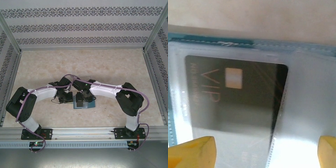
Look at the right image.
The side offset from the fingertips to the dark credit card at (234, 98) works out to 0.7 inches to the left.
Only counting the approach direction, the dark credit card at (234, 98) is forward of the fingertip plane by 0.6 inches.
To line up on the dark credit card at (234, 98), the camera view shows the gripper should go up.
